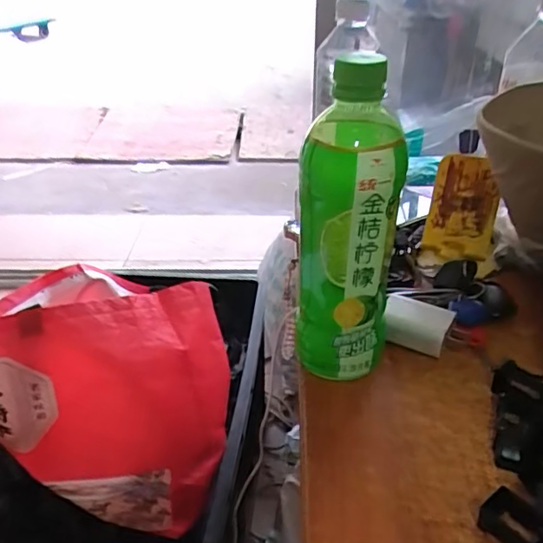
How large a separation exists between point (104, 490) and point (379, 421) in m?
0.398

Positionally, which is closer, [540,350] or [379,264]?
[379,264]

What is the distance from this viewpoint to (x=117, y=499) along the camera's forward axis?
0.646 m

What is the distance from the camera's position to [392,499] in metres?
0.323

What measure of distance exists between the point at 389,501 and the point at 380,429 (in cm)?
5.6

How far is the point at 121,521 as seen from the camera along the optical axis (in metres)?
0.651

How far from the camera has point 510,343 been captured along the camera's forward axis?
1.434 ft

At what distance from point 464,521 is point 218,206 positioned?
5.956ft

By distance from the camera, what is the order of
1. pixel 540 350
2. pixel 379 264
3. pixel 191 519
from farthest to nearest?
pixel 191 519 > pixel 540 350 > pixel 379 264

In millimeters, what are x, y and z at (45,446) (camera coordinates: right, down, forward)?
(-245, 190, 618)

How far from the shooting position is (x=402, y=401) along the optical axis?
0.392 meters

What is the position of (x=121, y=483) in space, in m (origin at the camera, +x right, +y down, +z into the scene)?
(-0.168, 0.239, 0.641)

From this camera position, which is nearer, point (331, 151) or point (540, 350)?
point (331, 151)

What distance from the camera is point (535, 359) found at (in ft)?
1.414

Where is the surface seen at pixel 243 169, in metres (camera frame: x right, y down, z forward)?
(-0.121, -0.437, 2.443)

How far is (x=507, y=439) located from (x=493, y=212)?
8.67 inches

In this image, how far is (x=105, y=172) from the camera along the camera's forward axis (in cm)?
234.8

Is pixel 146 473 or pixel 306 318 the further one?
pixel 146 473

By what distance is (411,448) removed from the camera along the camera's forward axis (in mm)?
357

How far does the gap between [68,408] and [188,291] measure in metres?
0.205

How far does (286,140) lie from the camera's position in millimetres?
2594

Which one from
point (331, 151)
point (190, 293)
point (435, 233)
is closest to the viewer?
point (331, 151)

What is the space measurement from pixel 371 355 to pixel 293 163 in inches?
84.19
